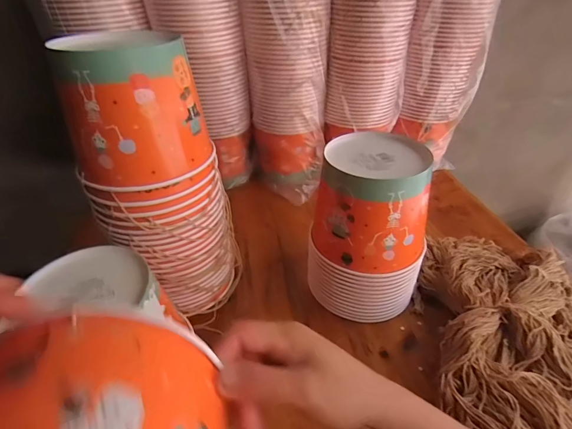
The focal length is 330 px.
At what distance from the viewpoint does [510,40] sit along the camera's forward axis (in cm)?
89.1

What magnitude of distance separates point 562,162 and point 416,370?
1007 millimetres

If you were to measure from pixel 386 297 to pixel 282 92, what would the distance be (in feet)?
1.406

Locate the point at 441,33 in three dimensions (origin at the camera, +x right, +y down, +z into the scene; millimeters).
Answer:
(301, -349, 637)

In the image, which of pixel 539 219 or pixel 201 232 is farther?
pixel 539 219

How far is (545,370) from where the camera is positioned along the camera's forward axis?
1.189ft

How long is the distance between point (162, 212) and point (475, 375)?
400mm

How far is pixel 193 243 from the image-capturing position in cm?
43.2

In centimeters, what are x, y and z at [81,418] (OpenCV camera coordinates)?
(-8.5, 8.5, 13.8)

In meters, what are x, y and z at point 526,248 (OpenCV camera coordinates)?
(0.424, 0.061, 0.581)

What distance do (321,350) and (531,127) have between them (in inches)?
43.96

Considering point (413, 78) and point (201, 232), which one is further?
point (413, 78)

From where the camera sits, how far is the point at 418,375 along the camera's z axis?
0.414 metres

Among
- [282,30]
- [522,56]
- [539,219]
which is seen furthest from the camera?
[539,219]

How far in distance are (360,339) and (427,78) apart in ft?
1.797

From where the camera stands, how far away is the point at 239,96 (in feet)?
2.196

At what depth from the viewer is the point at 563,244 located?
3.360 ft

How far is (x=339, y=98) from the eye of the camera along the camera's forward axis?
693 mm

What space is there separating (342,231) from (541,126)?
957 millimetres

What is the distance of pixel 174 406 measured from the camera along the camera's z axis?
16.6 centimetres

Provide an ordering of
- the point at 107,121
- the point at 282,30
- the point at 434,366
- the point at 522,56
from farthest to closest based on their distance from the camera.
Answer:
the point at 522,56
the point at 282,30
the point at 434,366
the point at 107,121

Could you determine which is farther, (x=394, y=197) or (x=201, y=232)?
(x=201, y=232)

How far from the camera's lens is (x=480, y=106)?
3.339 ft
